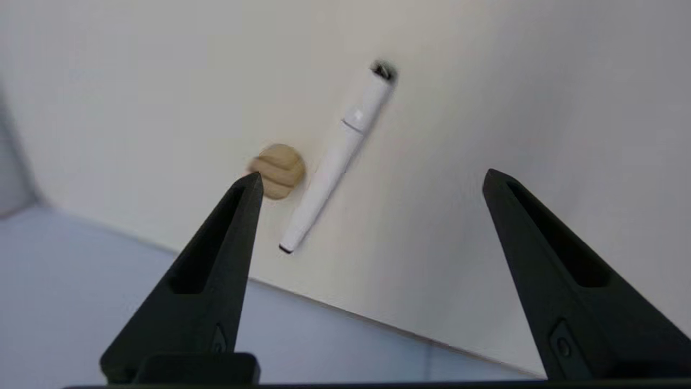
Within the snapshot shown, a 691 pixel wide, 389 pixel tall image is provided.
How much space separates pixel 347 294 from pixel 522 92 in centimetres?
20.3

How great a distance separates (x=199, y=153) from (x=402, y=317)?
212 mm

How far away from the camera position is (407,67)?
195mm

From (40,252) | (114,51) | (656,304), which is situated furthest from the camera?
(40,252)

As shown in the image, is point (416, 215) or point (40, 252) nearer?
point (416, 215)

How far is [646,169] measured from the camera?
181 mm

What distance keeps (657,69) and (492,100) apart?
72mm

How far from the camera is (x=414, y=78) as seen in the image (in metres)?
0.196

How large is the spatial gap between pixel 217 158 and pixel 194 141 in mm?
22

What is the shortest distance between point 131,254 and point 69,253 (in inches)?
2.10

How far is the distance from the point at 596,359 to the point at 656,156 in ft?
0.528

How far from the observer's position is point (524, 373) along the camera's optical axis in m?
0.277

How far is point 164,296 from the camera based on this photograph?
0.239ft

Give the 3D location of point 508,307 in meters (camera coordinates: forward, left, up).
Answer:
(0.253, -0.115, -0.079)

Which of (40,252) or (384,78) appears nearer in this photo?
(384,78)

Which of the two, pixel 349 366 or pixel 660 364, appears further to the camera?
pixel 349 366

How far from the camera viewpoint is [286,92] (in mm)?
225

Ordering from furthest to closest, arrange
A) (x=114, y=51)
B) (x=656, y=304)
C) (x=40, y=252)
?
(x=40, y=252)
(x=114, y=51)
(x=656, y=304)

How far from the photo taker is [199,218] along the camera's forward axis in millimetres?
310

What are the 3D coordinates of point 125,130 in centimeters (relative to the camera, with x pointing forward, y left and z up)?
(28.7, 18.7, 5.7)

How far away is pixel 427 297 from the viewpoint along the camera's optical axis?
0.273m

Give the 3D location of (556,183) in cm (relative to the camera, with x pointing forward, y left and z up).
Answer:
(19.9, -11.9, 0.9)

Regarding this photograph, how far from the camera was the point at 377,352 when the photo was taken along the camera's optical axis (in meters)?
0.285
